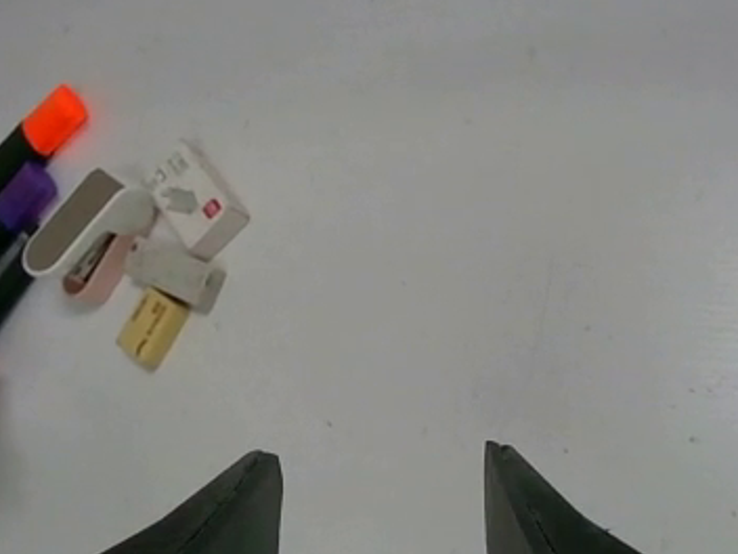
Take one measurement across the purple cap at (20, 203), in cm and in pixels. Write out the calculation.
Real size ≈ 3.5 cm
Edges: (4, 223), (46, 173)
Apparent size = √((46 - 4)² + (223 - 173)²) = 65 px
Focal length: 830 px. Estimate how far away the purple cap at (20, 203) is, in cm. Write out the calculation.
Depth = focal length × real size / apparent size = 830 × 3.5 / 65 = 44.7 cm
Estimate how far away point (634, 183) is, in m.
0.317
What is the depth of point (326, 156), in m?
0.381
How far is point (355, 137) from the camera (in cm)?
37.7
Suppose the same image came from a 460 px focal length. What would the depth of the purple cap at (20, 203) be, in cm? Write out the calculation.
Depth = focal length × real size / apparent size = 460 × 3.5 / 65 = 24.8 cm
